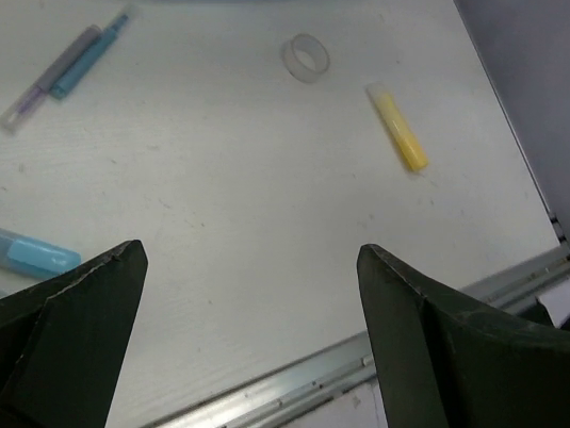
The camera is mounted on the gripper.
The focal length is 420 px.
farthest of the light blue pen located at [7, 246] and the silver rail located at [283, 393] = the silver rail
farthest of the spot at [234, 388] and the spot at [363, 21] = the spot at [363, 21]
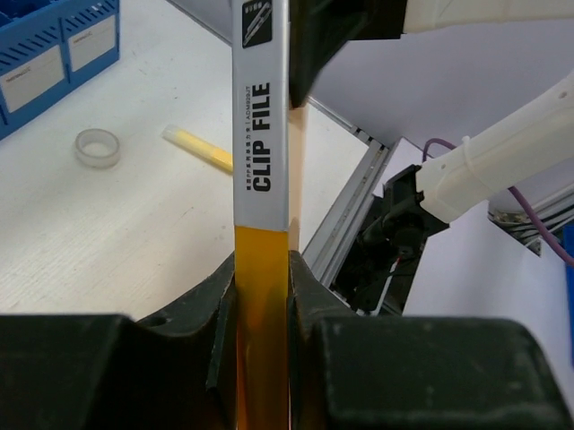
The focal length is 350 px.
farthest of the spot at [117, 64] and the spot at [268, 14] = the spot at [117, 64]
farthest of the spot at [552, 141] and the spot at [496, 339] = the spot at [552, 141]
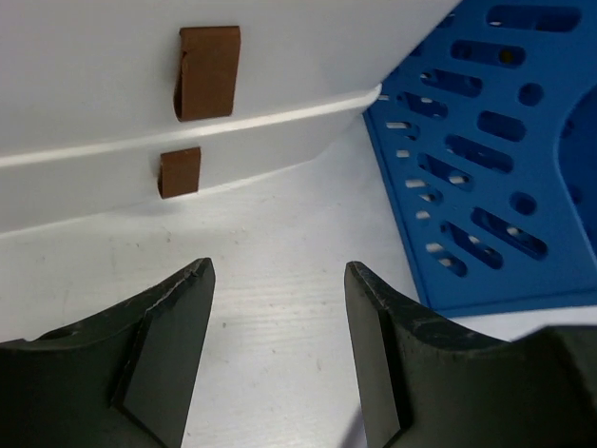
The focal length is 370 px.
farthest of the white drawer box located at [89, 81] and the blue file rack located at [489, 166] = the blue file rack
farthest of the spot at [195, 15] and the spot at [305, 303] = the spot at [305, 303]
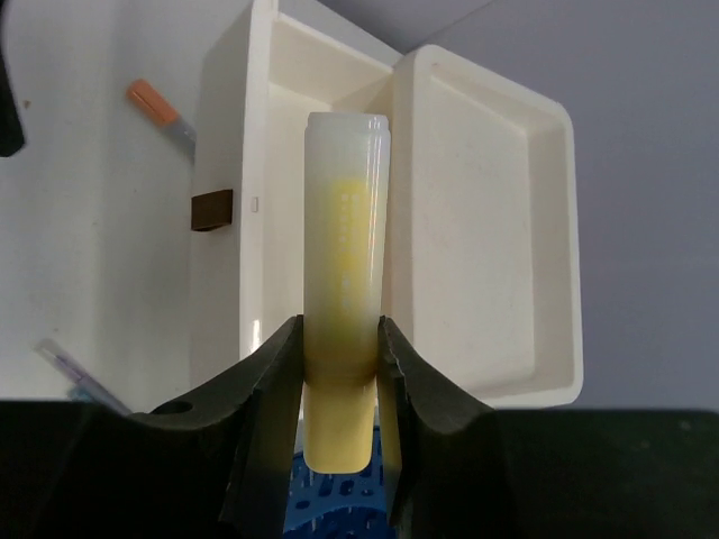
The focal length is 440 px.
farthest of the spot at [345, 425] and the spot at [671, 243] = the spot at [671, 243]
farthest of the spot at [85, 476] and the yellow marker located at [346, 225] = the yellow marker located at [346, 225]
